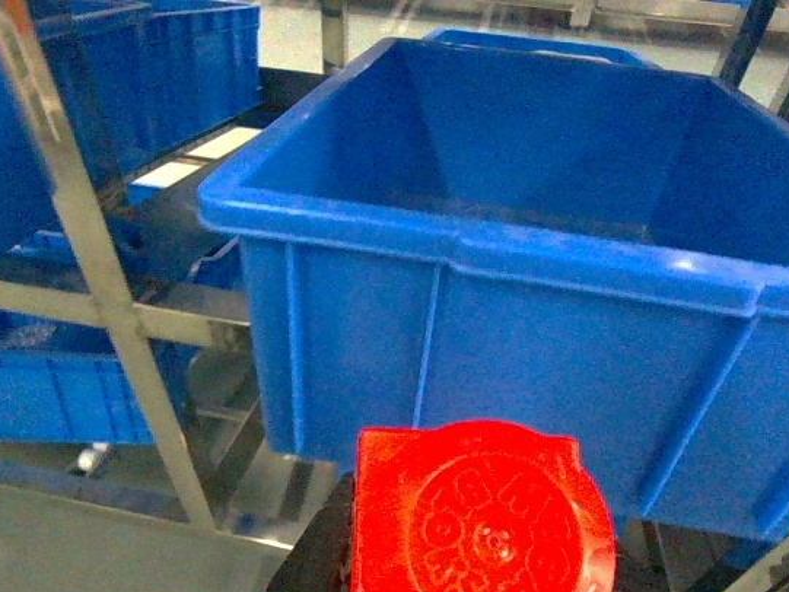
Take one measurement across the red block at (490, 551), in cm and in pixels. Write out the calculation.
Physical size: about 3.1 cm
Opposite edges: (352, 545), (616, 558)
Size in the image = sqrt((616 - 352)^2 + (558 - 545)^2) = 264 px
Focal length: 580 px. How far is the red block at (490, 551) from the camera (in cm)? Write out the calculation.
Distance = focal length * physical size / size in the image = 580 * 3.1 / 264 = 6.8 cm
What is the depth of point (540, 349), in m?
0.266
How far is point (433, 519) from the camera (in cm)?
7.3
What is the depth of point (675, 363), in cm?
26.1
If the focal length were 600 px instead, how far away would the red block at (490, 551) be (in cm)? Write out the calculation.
Distance = focal length * physical size / size in the image = 600 * 3.1 / 264 = 7.0 cm
